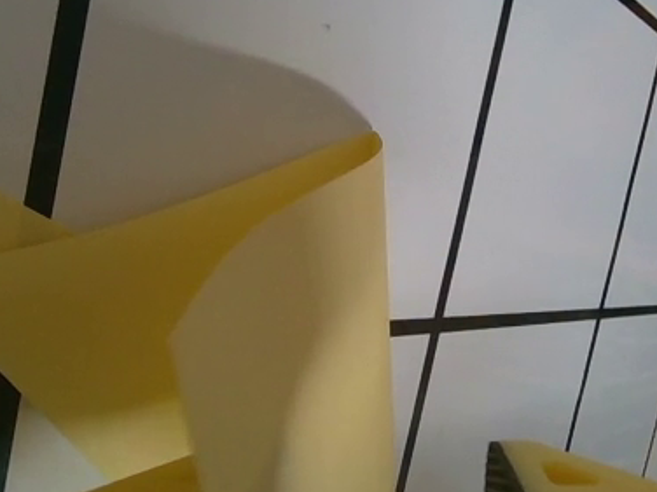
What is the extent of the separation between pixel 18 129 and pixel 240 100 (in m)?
0.035

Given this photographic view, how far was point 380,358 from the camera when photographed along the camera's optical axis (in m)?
0.148

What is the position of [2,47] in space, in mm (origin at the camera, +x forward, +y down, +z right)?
(87, -25, -40)

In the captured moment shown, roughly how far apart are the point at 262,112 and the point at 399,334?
0.215ft

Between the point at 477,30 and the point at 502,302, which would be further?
the point at 502,302

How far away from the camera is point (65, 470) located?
0.108 meters

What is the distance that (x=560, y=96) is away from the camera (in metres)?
0.185

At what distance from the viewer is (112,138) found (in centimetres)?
10.0

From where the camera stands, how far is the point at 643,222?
0.821ft

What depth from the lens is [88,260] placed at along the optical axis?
0.099m

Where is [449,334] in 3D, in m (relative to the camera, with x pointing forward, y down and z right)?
(0.174, 0.022, 0.031)

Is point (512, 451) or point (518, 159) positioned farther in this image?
point (518, 159)

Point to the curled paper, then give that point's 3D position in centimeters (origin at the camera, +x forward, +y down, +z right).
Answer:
(137, 302), at (10.6, 0.8, -2.8)

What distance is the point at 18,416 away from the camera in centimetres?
10.1

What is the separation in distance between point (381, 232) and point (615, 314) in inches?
5.77

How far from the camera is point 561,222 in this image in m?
0.203

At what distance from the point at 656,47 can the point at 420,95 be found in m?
0.126

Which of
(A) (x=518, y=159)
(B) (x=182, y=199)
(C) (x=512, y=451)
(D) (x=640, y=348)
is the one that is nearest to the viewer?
(C) (x=512, y=451)
